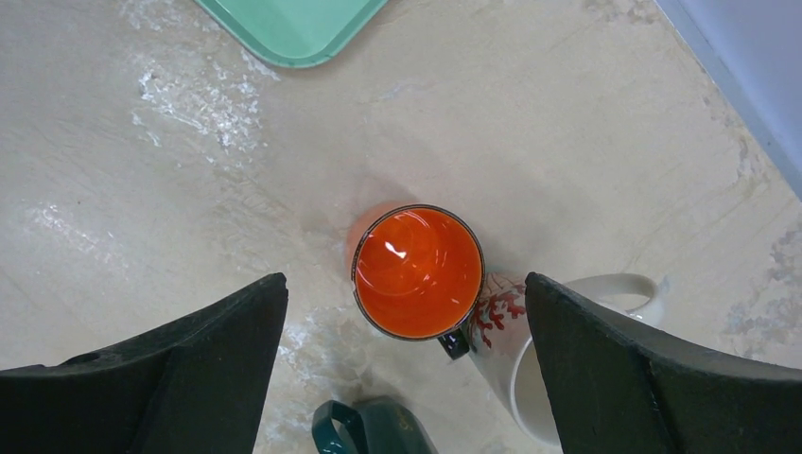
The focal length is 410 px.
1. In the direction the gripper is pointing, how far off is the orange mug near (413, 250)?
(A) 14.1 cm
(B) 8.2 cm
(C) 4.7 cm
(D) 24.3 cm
A
